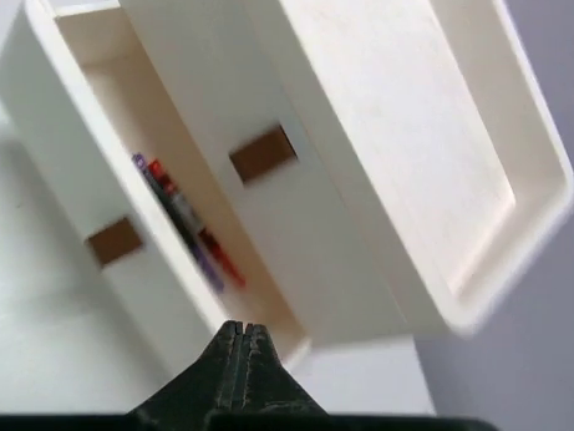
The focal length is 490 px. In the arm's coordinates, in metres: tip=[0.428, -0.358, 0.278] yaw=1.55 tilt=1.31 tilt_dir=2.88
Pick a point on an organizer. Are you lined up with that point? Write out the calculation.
Organizer: pixel (354, 127)
Going straight down, the gripper lands at: (7, 394)
Gap right in the image: about 0.069 m
Gap up in the image: about 0.112 m
Image right, in the arm's axes = (cos(yaw), sin(yaw)) = (cos(1.55), sin(1.55)) = (0.021, 1.000)
Image up, in the arm's axes = (-sin(yaw), cos(yaw)) = (-1.000, 0.021)
Move = gap right * image right + gap up * image up = 0.069 * (0.021, 1.000) + 0.112 * (-1.000, 0.021) = (-0.111, 0.071) m
New position = tip + move = (0.428, -0.358) + (-0.111, 0.071) = (0.317, -0.287) m
Distance to move = sqrt((-0.111)^2 + 0.071^2) = 0.132 m
Lined up (within 0.02 m)? 0.132 >= 0.02, so no
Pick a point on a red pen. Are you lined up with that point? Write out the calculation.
Red pen: pixel (157, 171)
Going straight down, the gripper lands at: (7, 394)
Gap right in the image: about 0.046 m
Gap up in the image: about 0.148 m
Image right, in the arm's axes = (cos(yaw), sin(yaw)) = (cos(1.55), sin(1.55)) = (0.021, 1.000)
Image up, in the arm's axes = (-sin(yaw), cos(yaw)) = (-1.000, 0.021)
Move = gap right * image right + gap up * image up = 0.046 * (0.021, 1.000) + 0.148 * (-1.000, 0.021) = (-0.147, 0.049) m
New position = tip + move = (0.428, -0.358) + (-0.147, 0.049) = (0.281, -0.309) m
Distance to move = sqrt((-0.147)^2 + 0.049^2) = 0.155 m
Lined up (within 0.02 m)? 0.155 >= 0.02, so no
